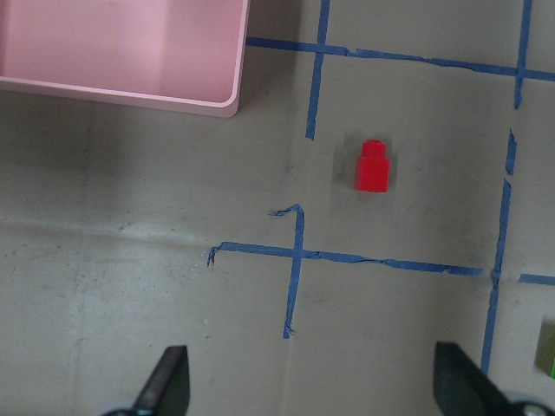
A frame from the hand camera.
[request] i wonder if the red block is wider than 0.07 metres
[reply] No.
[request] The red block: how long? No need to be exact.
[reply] 0.06 metres.
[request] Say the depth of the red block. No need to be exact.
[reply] 0.44 metres.
